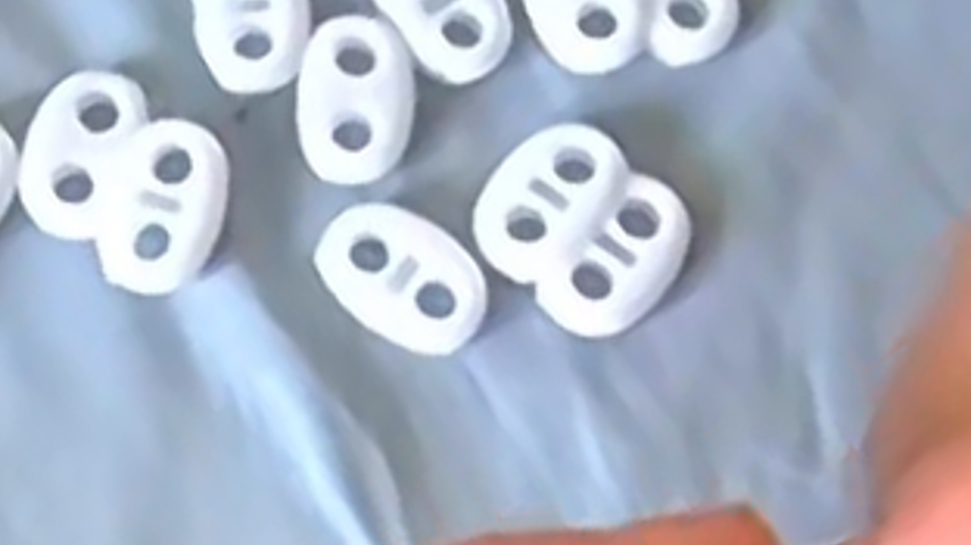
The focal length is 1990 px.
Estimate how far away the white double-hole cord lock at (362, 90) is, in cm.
26.0
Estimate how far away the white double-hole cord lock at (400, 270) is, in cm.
25.4
